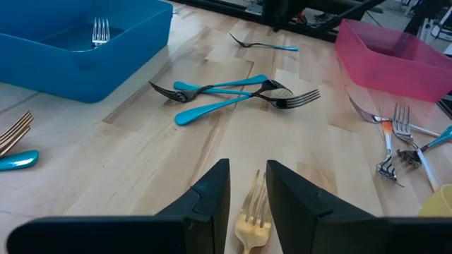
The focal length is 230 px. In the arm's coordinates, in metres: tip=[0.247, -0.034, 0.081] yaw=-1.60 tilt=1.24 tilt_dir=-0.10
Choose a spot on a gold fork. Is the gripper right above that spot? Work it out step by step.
Gold fork: pixel (253, 223)
Where the gripper would land: (216, 252)
Error right in the image ≈ 0.027 m
Error up in the image ≈ 0.023 m
Image right, in the arm's axes = (cos(yaw), sin(yaw)) = (cos(-1.60), sin(-1.60)) = (-0.029, -1.000)
Image up, in the arm's axes = (-sin(yaw), cos(yaw)) = (1.000, -0.029)
Move = error right * image right + error up * image up = 0.027 * (-0.029, -1.000) + 0.023 * (1.000, -0.029) = (0.022, -0.028) m
Goal = tip + move = (0.247, -0.034) + (0.022, -0.028) = (0.269, -0.062) m
Distance to move = sqrt(0.022^2 + (-0.028)^2) = 0.036 m
Lined up (within 0.02 m)? 0.036 >= 0.02, so no
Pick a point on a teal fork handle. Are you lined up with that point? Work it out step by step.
Teal fork handle: pixel (187, 116)
Where the gripper would land: (216, 252)
Error right in the image ≈ -0.043 m
Error up in the image ≈ 0.150 m
Image right, in the arm's axes = (cos(yaw), sin(yaw)) = (cos(-1.60), sin(-1.60)) = (-0.029, -1.000)
Image up, in the arm's axes = (-sin(yaw), cos(yaw)) = (1.000, -0.029)
Move = error right * image right + error up * image up = -0.043 * (-0.029, -1.000) + 0.150 * (1.000, -0.029) = (0.151, 0.039) m
Goal = tip + move = (0.247, -0.034) + (0.151, 0.039) = (0.398, 0.005) m
Distance to move = sqrt(0.151^2 + 0.039^2) = 0.156 m
Lined up (within 0.02 m)? 0.156 >= 0.02, so no
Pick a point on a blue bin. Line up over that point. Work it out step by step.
Blue bin: pixel (52, 64)
Where the gripper would land: (216, 252)
Error right in the image ≈ -0.186 m
Error up in the image ≈ 0.150 m
Image right, in the arm's axes = (cos(yaw), sin(yaw)) = (cos(-1.60), sin(-1.60)) = (-0.029, -1.000)
Image up, in the arm's axes = (-sin(yaw), cos(yaw)) = (1.000, -0.029)
Move = error right * image right + error up * image up = -0.186 * (-0.029, -1.000) + 0.150 * (1.000, -0.029) = (0.155, 0.182) m
Goal = tip + move = (0.247, -0.034) + (0.155, 0.182) = (0.402, 0.148) m
Distance to move = sqrt(0.155^2 + 0.182^2) = 0.239 m
Lined up to begin with (within 0.02 m)? 0.239 >= 0.02, so no
